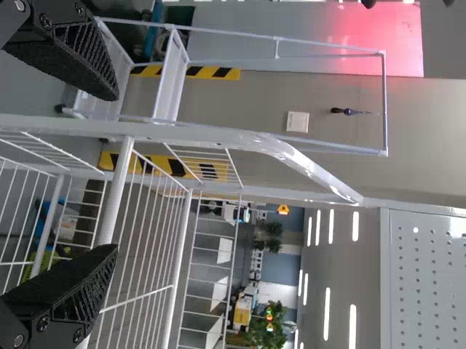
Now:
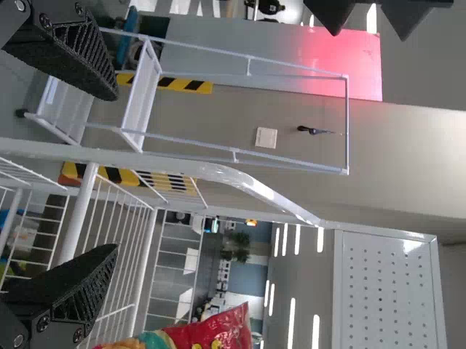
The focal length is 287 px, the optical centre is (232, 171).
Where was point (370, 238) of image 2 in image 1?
[420, 216]
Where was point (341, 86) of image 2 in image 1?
[377, 63]
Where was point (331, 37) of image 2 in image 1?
[365, 10]
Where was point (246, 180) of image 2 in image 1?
[286, 150]
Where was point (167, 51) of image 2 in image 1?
[192, 40]
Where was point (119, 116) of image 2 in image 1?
[150, 107]
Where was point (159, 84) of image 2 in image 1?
[187, 74]
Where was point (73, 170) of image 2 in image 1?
[109, 161]
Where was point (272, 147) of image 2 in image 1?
[304, 132]
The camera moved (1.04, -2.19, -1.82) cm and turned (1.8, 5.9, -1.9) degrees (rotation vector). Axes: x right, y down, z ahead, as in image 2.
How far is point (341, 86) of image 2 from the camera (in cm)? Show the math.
Same point in image 1: (377, 63)
Lens distortion: small
Without the rotation = (377, 63) rotated by (-1.8, -5.9, 1.9) degrees = (343, 82)
Shift in y = 82 - 86 = -4 px, too small to triangulate
Depth by eye: about 178.9 cm
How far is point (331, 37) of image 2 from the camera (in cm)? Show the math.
Same point in image 1: (365, 10)
Lens distortion: small
Without the rotation = (365, 10) rotated by (-1.8, -5.9, 1.9) degrees = (334, 32)
Shift in y = 32 - 37 = -5 px, too small to triangulate
Depth by eye: about 194.1 cm
